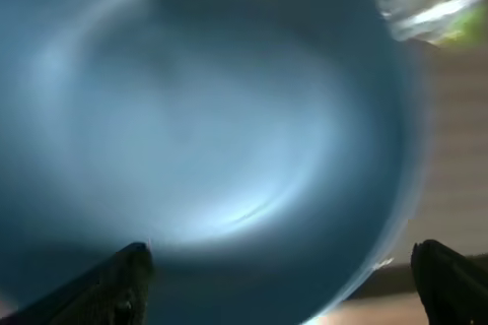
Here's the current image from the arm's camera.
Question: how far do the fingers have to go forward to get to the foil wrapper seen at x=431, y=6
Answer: 12.4 cm.

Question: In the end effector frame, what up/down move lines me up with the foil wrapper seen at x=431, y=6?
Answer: 6.0 cm up.

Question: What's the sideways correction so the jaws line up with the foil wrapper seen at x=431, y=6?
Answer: 8.4 cm right.

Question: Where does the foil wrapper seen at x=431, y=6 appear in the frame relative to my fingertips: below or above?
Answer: Above.

